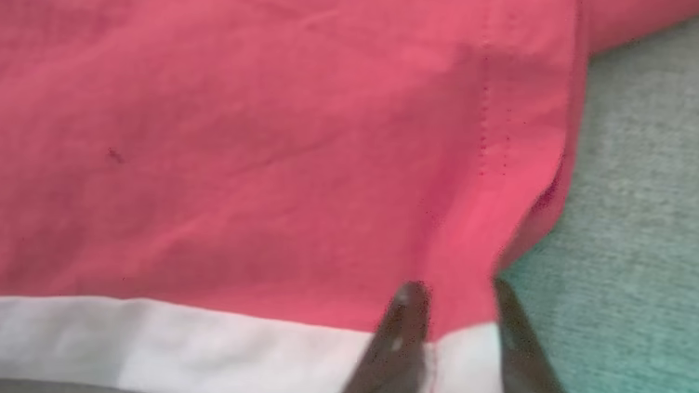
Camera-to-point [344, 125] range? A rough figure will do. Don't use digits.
Ten centimetres
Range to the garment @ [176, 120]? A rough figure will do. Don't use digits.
Twelve centimetres
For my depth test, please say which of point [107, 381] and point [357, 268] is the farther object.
Point [107, 381]
